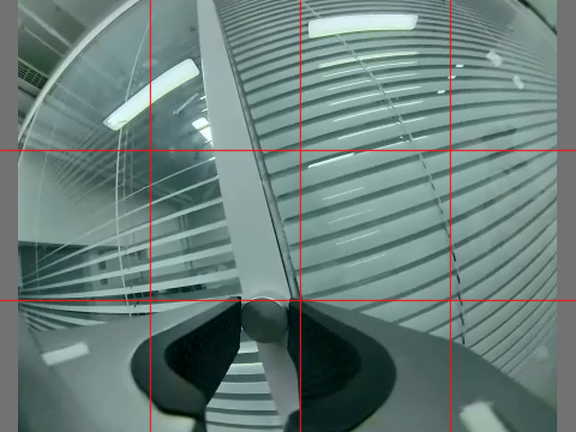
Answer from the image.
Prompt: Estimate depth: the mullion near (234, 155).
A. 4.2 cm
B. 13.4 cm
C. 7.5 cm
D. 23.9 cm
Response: B

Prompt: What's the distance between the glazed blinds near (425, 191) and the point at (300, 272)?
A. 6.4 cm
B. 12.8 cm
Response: B

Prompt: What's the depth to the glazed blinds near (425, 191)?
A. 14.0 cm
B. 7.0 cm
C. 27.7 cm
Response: A

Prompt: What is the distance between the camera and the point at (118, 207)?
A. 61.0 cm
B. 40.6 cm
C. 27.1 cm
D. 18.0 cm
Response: D

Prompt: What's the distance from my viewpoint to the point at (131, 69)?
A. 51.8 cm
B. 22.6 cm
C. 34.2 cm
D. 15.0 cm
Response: B

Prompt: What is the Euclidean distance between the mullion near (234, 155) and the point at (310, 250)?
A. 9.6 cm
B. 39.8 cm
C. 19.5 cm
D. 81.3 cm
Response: A

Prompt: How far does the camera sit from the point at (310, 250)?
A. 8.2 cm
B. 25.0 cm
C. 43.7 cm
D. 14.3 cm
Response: D

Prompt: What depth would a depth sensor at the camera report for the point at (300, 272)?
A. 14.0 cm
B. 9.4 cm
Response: A

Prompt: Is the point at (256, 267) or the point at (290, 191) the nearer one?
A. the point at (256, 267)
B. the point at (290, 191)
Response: A

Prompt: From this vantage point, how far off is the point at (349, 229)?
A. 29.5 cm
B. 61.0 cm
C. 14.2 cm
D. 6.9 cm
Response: C

